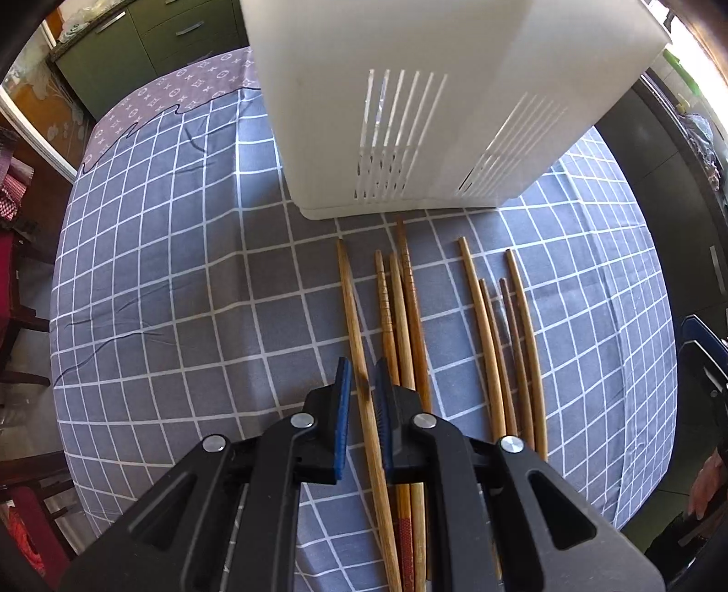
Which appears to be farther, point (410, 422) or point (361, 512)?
point (361, 512)

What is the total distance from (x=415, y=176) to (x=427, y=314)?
6.9cm

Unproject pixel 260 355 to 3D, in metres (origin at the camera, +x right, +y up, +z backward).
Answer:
(-0.051, -0.030, -0.131)

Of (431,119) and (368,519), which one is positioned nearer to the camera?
(431,119)

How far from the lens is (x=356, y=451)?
12.5cm

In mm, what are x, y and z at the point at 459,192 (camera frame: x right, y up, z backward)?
(51, 54, -136)

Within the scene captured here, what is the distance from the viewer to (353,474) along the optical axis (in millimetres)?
122

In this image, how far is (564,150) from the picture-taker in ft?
0.32

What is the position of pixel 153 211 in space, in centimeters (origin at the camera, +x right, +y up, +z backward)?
(-14.0, 5.6, -14.3)

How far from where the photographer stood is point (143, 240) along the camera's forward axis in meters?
0.14

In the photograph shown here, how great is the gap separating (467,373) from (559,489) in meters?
0.10

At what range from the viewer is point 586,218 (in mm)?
172

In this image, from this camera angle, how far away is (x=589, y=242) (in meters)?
0.17

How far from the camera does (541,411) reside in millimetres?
133

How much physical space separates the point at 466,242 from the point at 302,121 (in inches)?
4.45

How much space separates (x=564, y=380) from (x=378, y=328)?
0.13 metres

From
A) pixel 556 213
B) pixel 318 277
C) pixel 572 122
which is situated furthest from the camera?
pixel 556 213

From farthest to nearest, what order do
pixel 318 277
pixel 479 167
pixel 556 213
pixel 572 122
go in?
1. pixel 556 213
2. pixel 318 277
3. pixel 479 167
4. pixel 572 122

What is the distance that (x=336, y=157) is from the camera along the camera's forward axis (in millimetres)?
97

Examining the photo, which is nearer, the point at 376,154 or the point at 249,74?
the point at 376,154

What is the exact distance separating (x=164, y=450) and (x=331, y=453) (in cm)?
12.2

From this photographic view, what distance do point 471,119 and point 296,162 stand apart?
0.07 meters

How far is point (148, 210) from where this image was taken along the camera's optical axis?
0.470ft
